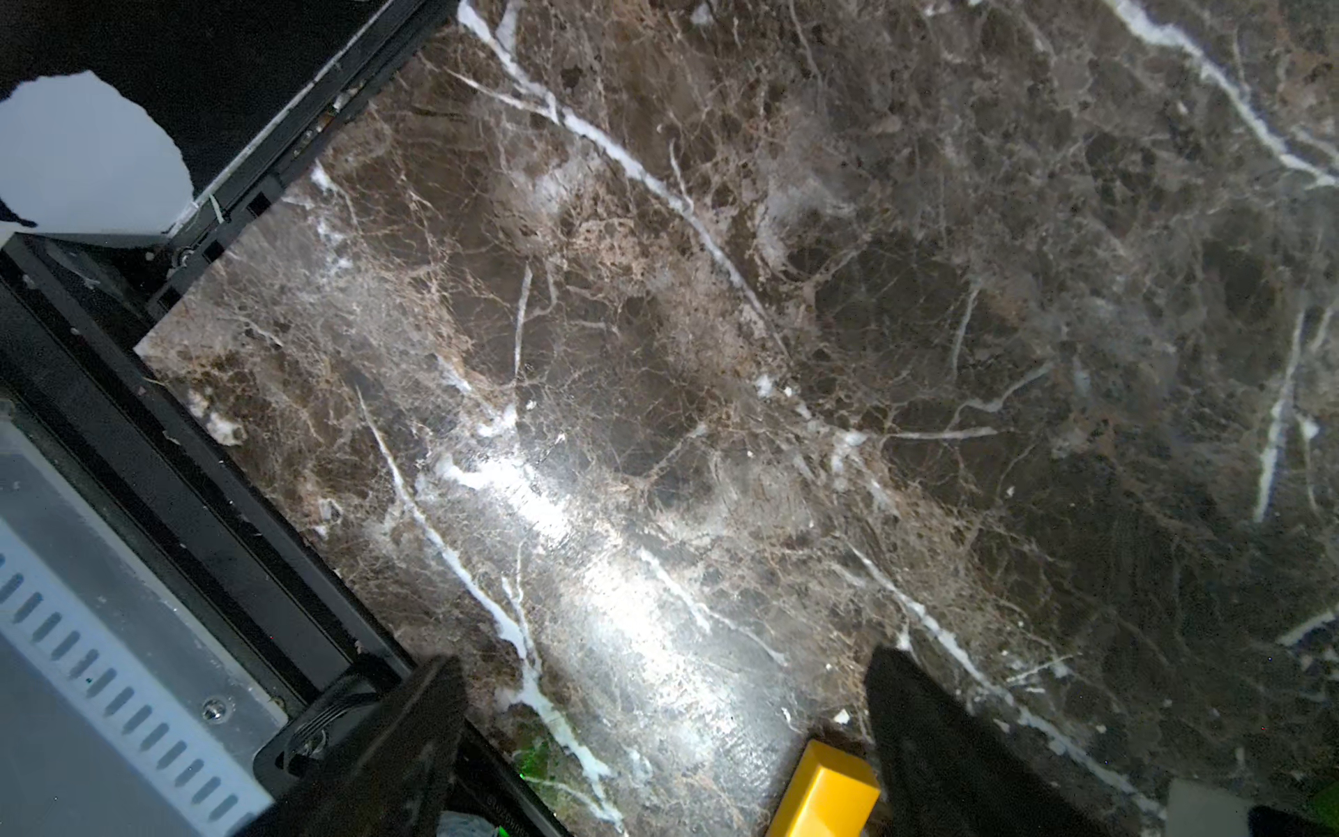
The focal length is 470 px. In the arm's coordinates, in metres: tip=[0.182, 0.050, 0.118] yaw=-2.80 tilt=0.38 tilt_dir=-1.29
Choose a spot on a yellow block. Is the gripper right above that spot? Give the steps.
Yellow block: pixel (830, 797)
Where the gripper would land: (653, 508)
Offset right in the picture: about 0.074 m
Offset up in the picture: about -0.113 m
Picture right, in the arm's axes = (cos(yaw), sin(yaw)) = (cos(-2.80), sin(-2.80)) = (-0.942, -0.335)
Picture up, in the arm's axes = (-sin(yaw), cos(yaw)) = (0.335, -0.942)
Move = offset right * picture right + offset up * picture up = 0.074 * (-0.942, -0.335) + (-0.113) * (0.335, -0.942) = (-0.108, 0.082) m
Target = tip + move = (0.182, 0.050) + (-0.108, 0.082) = (0.074, 0.132) m
Length of the move = sqrt((-0.108)^2 + 0.082^2) = 0.136 m
Lined up (within 0.02 m)? 0.136 >= 0.02, so no
